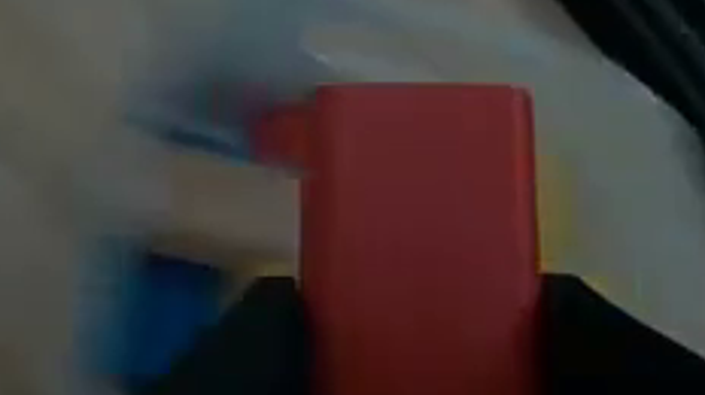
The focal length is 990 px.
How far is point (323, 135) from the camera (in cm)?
9.7
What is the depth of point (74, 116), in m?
0.27
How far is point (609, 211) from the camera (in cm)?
34.1
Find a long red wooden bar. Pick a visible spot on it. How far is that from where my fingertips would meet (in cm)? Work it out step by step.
Where the fingertips would meet: pixel (420, 316), depth ≈ 10.9 cm
Long red wooden bar: pixel (423, 375), depth ≈ 9.0 cm
Forward = object depth - fingertip depth = 9.0 - 10.9 = -1.9 cm
Right of the fingertips ≈ -0.1 cm
Down from the fingertips ≈ 0.2 cm
Total distance = sqrt(forward^2 + right^2 + down^2) = sqrt((-1.9)^2 + (-0.1)^2 + 0.2^2) = 1.9 cm
